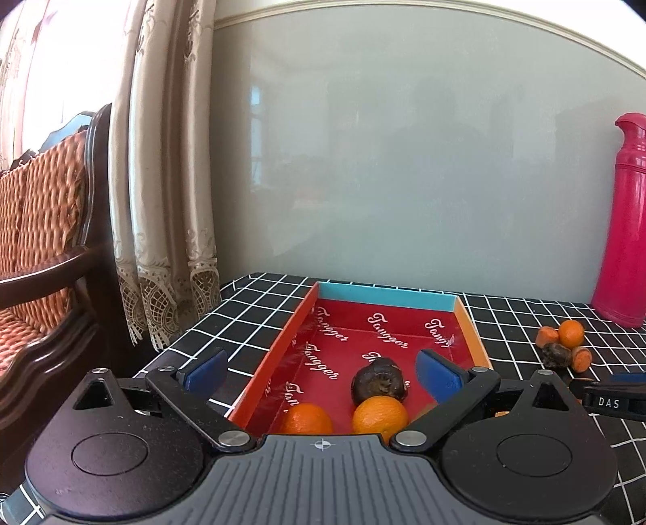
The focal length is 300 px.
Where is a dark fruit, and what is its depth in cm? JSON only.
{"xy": [382, 378], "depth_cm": 23.3}
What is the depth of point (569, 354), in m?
0.254
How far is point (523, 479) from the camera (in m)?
0.039
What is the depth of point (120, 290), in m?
0.498
